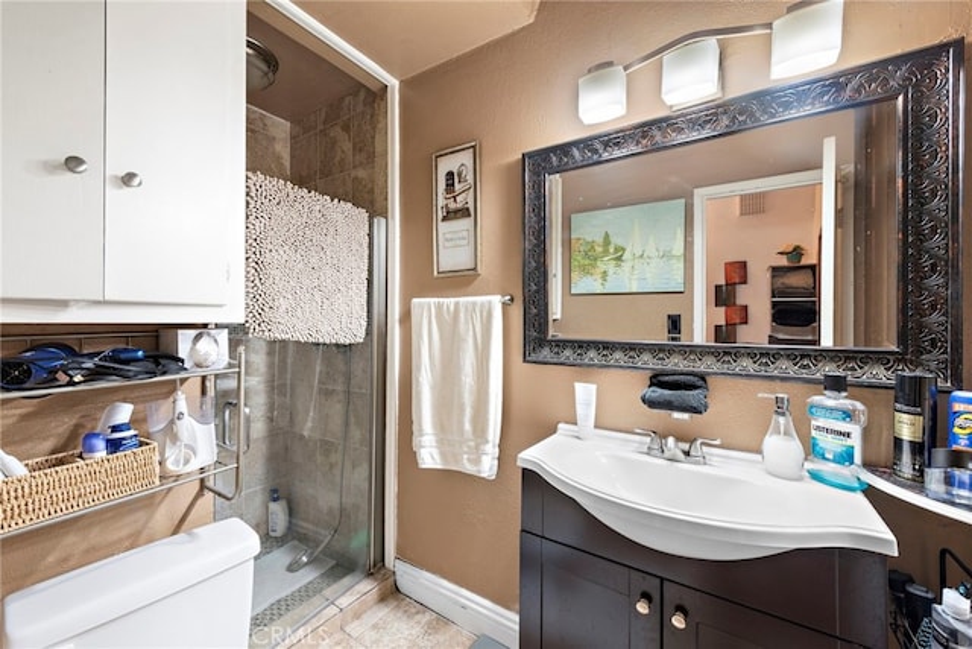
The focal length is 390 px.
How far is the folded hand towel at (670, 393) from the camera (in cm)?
103.8
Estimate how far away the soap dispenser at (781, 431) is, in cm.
89.9
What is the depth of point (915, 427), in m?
0.782
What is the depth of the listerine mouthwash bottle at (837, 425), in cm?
85.4
